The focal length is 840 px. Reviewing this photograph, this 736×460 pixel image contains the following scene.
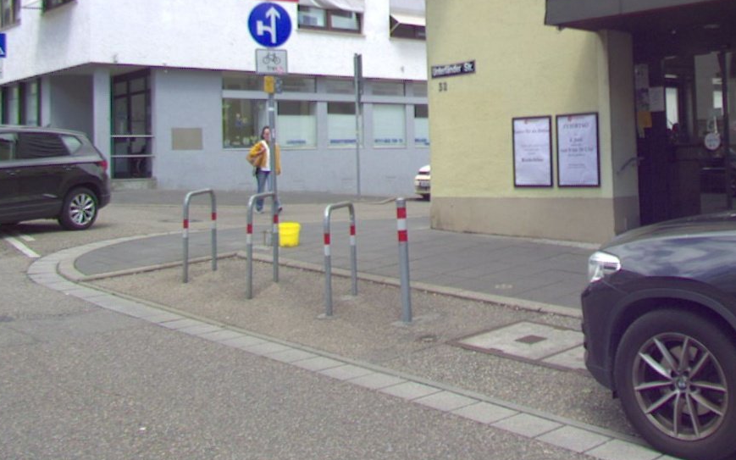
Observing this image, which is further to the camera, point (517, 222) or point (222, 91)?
point (222, 91)

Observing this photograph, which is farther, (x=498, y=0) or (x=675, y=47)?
(x=498, y=0)

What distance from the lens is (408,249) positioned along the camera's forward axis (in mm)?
10547

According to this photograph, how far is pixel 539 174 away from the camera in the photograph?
34.2 feet

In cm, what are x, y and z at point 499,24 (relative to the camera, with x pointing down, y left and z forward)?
(-259, -172, 1075)

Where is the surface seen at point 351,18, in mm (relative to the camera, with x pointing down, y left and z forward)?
(-6094, 468, 24842)

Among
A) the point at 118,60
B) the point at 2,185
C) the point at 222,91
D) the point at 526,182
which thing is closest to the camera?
the point at 526,182

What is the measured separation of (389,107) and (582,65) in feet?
53.8

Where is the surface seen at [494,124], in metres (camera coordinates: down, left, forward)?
(-1.33, -1.68, 10.97)

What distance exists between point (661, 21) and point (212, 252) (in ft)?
19.9

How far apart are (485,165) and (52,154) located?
674 cm

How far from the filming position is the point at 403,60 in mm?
25559

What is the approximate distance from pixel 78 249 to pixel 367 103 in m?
14.1

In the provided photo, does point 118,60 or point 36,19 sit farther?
point 36,19

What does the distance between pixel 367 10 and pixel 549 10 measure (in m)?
15.1

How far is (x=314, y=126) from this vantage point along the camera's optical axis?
24.1 meters

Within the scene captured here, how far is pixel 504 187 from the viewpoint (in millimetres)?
10935

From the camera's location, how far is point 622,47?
970 centimetres

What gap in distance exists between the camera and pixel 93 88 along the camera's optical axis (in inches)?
933

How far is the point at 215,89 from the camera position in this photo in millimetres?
22346

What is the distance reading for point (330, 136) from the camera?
24.6m

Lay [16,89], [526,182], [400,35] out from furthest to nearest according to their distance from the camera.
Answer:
[400,35] → [16,89] → [526,182]

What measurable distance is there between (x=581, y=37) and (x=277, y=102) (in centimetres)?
1483
